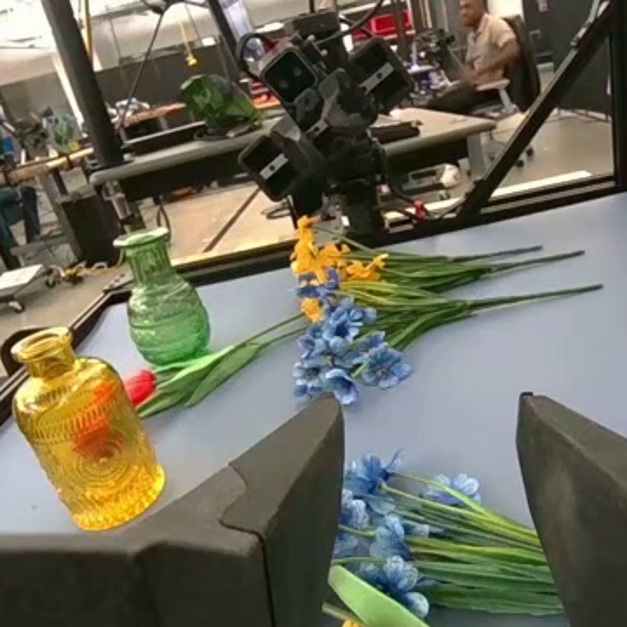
Question: Give the straight-line distance between the red tulip at pixel column 141, row 382 and the tool tip. I need it in inches. A rough figure will do. Answer in JSON.
Answer: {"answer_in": 18}

Question: Identify whether the yellow vase at pixel column 72, row 408 is left or right of the gripper in the image. Answer in JSON.
Answer: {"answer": "left"}

Question: how far in front of the tool tip is the yellow vase at pixel column 72, row 408, along the approach
I need it in inches. A rough figure will do. Answer in JSON.
Answer: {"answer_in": 8}

